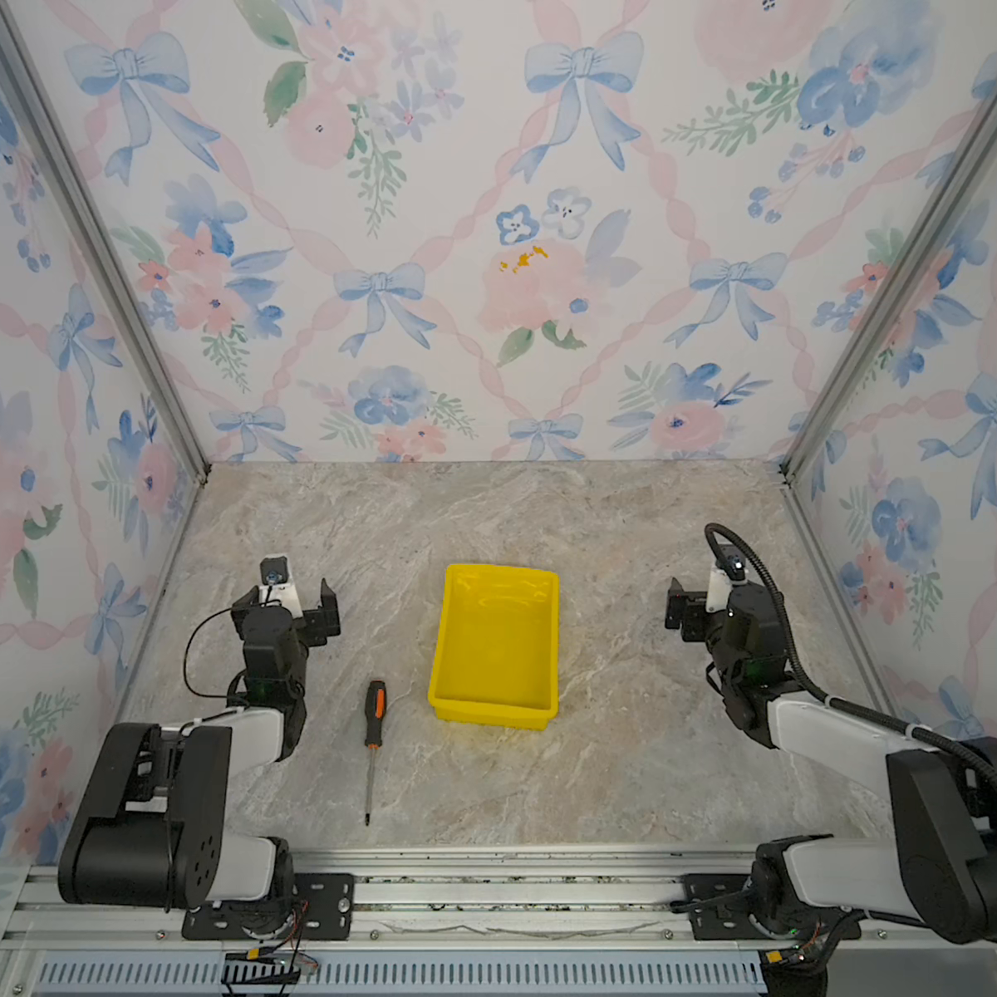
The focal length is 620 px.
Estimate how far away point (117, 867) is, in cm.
42.8
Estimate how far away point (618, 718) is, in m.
0.91
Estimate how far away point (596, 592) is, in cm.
104.8
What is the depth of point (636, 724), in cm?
90.4
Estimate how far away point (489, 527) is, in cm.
113.4
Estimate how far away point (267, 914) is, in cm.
68.8
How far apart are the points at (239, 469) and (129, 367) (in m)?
0.28
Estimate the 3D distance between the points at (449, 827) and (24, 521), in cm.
66.0
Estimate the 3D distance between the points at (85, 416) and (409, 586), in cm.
54.8
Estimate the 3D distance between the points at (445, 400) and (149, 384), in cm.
51.6
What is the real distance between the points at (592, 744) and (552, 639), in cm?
15.7
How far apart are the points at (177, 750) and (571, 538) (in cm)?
76.5
